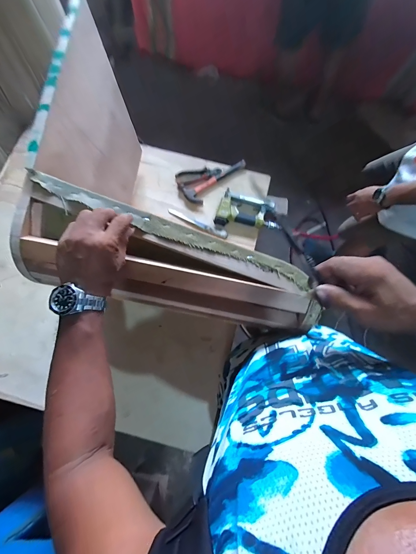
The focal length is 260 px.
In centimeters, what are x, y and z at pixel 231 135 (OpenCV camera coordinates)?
(17.4, -106.0, 194.4)

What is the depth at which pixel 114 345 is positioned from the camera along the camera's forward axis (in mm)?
837

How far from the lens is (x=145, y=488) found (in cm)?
117.2

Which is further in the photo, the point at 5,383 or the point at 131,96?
the point at 131,96

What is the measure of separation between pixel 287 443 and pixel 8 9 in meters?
1.26

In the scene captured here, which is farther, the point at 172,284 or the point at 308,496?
the point at 172,284

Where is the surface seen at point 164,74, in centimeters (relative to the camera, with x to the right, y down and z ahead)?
(-29.6, -137.2, 175.2)

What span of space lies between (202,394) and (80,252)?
0.65 meters

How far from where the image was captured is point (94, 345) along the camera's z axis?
1.099ft

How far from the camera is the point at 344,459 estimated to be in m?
0.20

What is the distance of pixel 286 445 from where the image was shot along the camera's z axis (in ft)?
0.73

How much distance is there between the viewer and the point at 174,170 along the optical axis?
3.289 ft

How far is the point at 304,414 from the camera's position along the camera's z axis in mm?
255

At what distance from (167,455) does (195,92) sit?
87.65 inches

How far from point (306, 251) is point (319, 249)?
0.232 ft

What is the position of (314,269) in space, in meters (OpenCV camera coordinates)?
(0.139, -0.009, 0.338)

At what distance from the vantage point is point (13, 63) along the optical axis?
33.53 inches

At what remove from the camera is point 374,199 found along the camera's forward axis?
70.0 cm

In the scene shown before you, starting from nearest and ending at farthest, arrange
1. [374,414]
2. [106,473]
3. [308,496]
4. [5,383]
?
1. [308,496]
2. [374,414]
3. [106,473]
4. [5,383]

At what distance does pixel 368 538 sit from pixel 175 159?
3.554 ft

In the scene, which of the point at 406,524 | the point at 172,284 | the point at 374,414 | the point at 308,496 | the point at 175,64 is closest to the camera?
the point at 406,524

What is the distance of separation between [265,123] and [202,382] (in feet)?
5.97

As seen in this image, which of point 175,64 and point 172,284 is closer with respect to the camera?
point 172,284
